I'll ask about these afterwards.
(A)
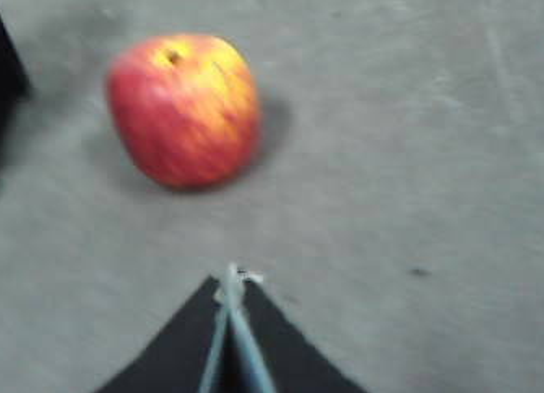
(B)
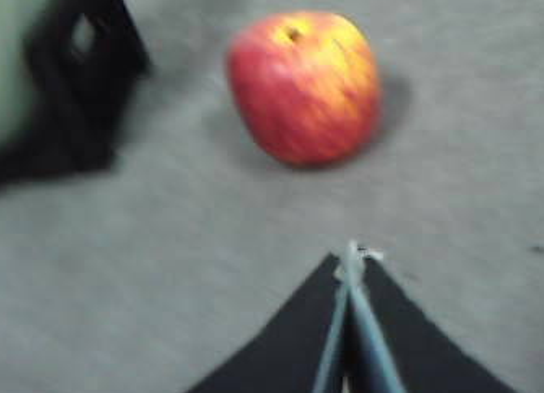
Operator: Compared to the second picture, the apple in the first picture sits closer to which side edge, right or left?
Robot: left
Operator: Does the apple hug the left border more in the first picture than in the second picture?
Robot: yes
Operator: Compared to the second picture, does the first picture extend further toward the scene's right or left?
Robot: right
